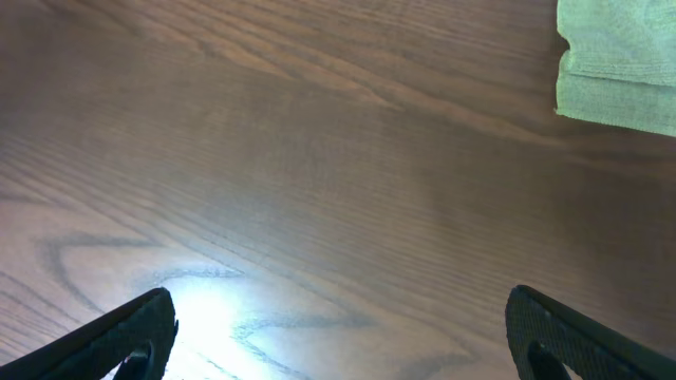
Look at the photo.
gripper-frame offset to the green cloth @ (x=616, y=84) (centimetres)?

Right: 23.4 centimeters, then up: 3.2 centimeters, then forward: 22.4 centimeters

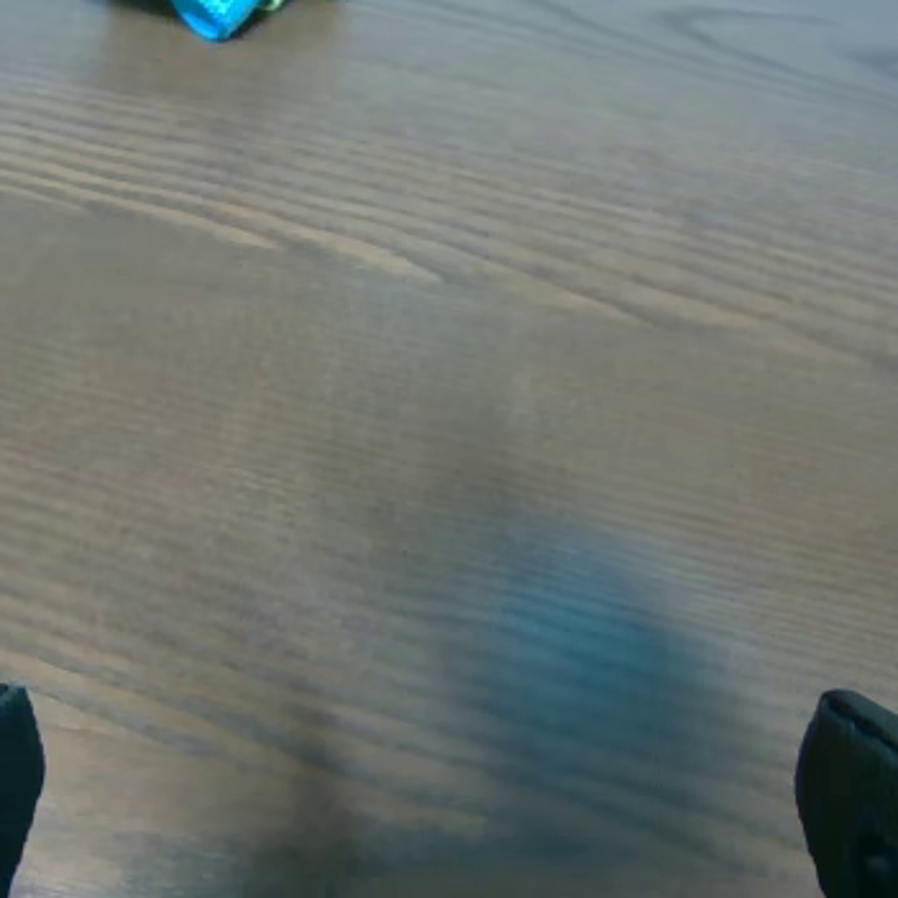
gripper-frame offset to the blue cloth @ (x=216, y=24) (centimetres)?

Left: 9.0 centimeters, then up: 7.7 centimeters, then forward: 35.2 centimeters

